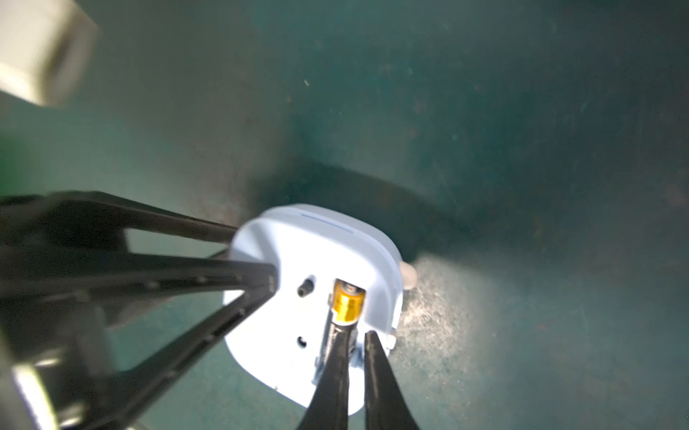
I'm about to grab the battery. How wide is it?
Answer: Edge to edge, the battery spans 13 millimetres.
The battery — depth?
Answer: The depth of the battery is 103 millimetres.
